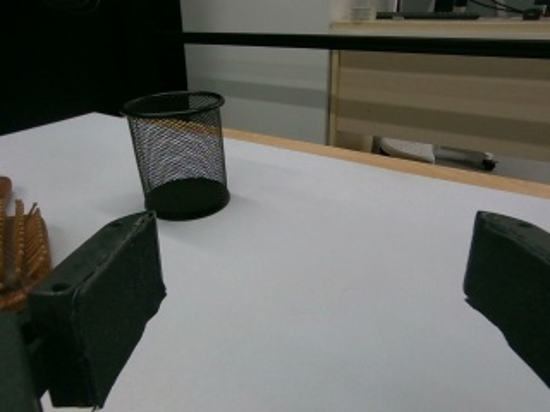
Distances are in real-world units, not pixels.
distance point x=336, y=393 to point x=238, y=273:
11.3 cm
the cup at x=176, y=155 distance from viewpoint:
31.2 cm
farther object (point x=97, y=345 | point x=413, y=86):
point x=413, y=86
